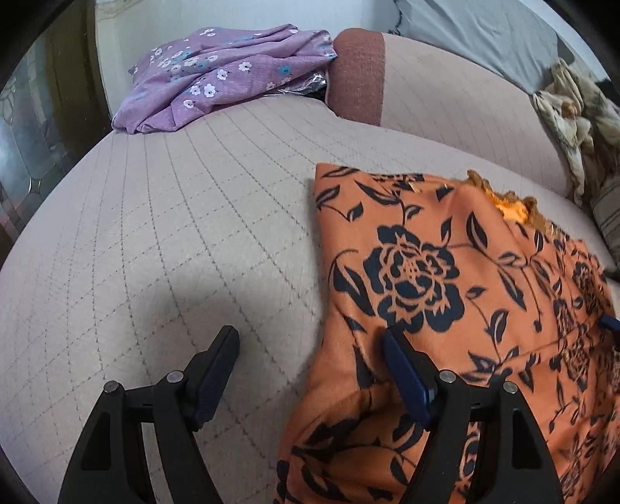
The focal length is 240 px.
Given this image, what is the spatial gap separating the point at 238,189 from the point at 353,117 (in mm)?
311

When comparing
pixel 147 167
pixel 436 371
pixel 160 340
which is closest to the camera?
pixel 436 371

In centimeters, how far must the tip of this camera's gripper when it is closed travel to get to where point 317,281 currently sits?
3.4

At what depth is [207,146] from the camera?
0.860ft

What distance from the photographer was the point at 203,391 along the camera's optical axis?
0.229ft

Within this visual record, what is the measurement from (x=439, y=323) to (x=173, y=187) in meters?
0.257

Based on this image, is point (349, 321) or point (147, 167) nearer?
point (349, 321)

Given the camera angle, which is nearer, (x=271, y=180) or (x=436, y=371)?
(x=436, y=371)

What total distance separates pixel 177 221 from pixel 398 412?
20.6 cm

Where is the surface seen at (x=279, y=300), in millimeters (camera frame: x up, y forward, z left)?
(-21, 143, 18)

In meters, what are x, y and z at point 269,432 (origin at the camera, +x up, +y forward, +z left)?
(-0.081, 0.096, 0.019)

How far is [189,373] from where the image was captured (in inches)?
2.97

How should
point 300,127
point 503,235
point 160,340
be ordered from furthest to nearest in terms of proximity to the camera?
1. point 300,127
2. point 503,235
3. point 160,340

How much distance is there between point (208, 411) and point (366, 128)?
41.6cm

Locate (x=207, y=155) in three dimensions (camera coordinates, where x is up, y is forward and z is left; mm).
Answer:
(133, 248, 122)

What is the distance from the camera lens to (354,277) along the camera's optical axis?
5.13 inches

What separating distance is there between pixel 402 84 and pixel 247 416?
19.77 inches

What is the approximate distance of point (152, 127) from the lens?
0.951 feet

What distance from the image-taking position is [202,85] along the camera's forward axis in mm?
289

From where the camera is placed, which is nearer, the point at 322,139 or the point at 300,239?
the point at 300,239

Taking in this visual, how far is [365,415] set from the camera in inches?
3.70

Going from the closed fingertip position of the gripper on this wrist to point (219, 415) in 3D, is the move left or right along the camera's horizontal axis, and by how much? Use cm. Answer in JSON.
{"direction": "left", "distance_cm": 4.5}

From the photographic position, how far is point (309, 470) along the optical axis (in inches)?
3.09

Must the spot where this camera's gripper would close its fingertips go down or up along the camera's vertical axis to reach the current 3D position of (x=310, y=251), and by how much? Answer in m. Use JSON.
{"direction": "up", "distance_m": 0.046}

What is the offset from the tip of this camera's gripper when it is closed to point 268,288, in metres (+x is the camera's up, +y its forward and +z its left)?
(0.021, 0.017, 0.025)

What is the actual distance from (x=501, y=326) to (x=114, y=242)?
307mm

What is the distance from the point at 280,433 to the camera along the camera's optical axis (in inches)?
3.77
